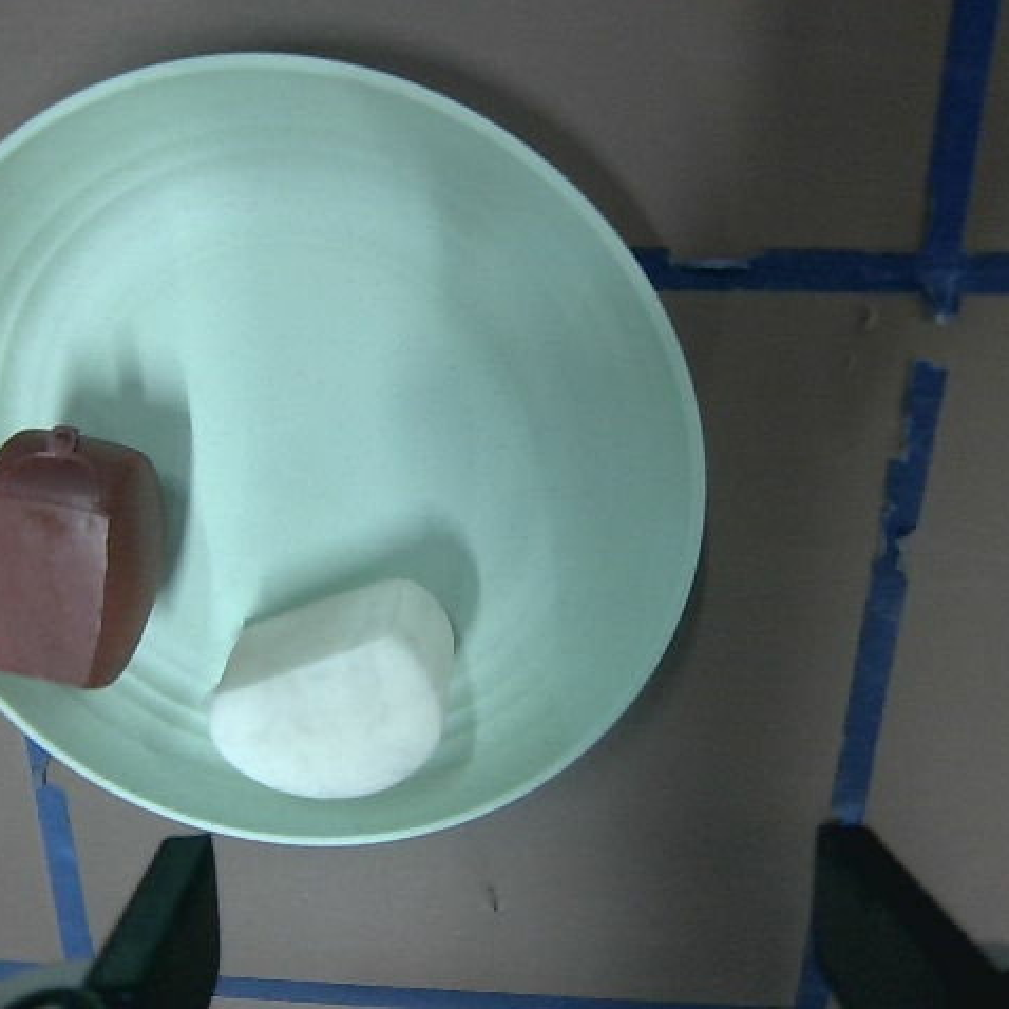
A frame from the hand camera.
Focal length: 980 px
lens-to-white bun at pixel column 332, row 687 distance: 23.2 cm
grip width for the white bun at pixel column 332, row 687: 6.3 cm
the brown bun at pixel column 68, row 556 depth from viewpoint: 22.2 cm
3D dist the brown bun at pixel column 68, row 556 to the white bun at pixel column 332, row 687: 6.7 cm
